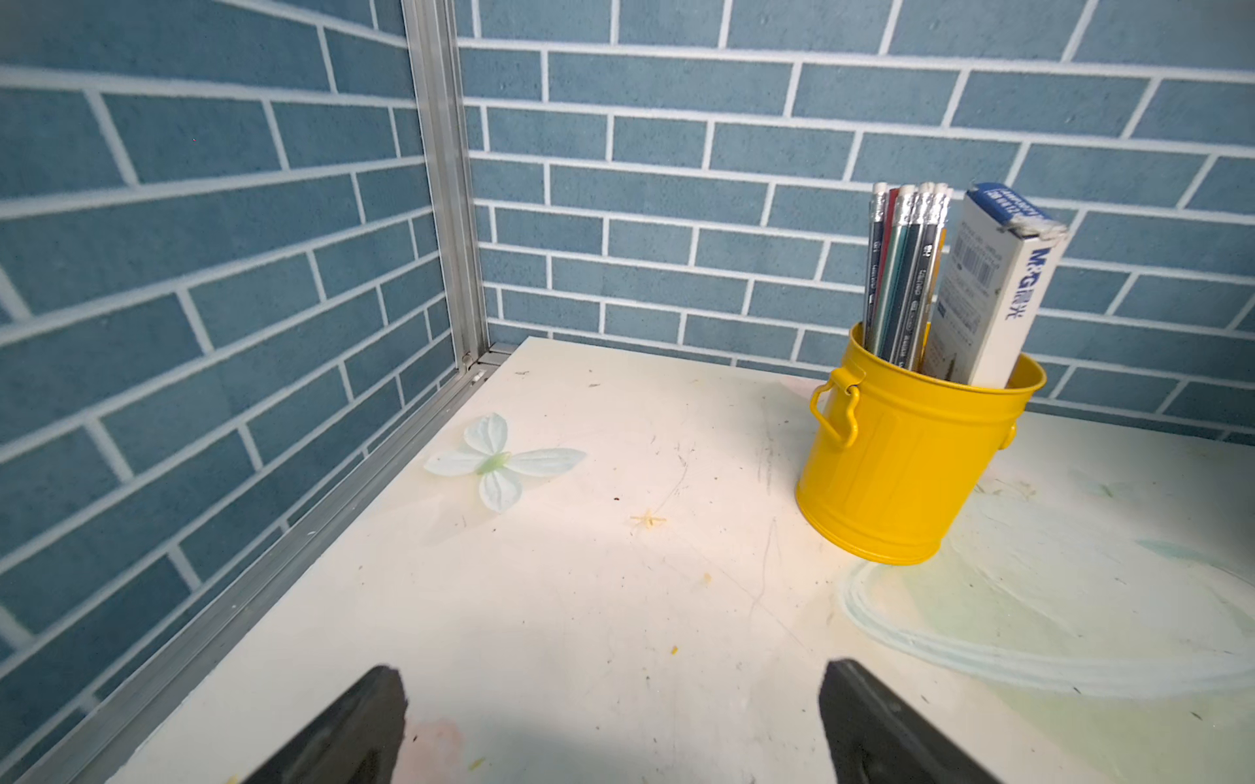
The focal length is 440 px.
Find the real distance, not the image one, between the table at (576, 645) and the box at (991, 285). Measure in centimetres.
Approx. 25.5 cm.
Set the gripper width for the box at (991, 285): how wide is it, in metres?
Approx. 0.049 m.
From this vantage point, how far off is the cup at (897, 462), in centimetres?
Approx. 23.6 cm.
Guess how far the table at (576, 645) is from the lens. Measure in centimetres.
Approx. 22.0 cm.
